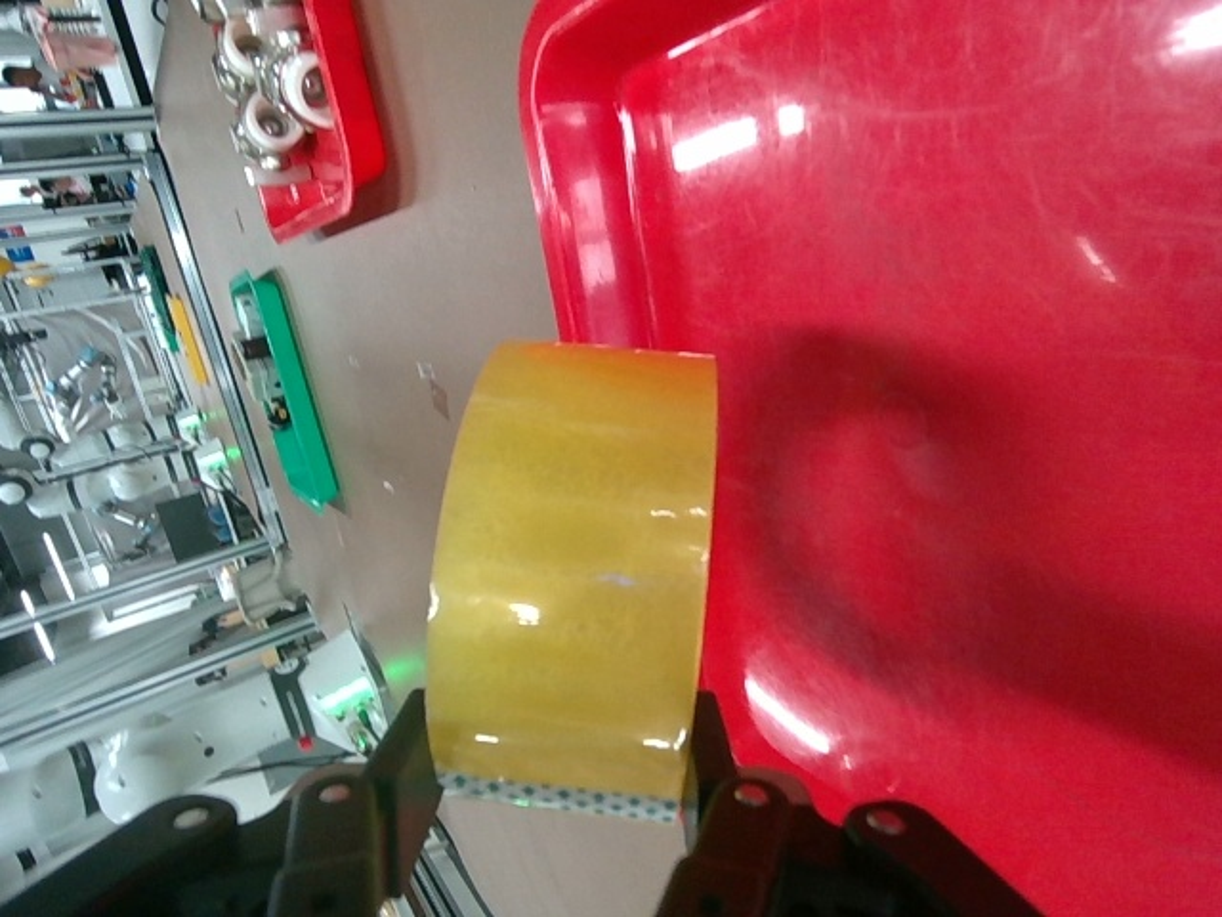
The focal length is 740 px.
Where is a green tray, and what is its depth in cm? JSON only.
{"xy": [312, 459], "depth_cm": 97.0}
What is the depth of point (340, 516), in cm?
103.9
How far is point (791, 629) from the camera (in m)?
0.265
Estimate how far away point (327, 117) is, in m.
0.459
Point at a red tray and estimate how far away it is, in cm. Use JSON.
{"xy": [930, 218], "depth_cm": 17.5}
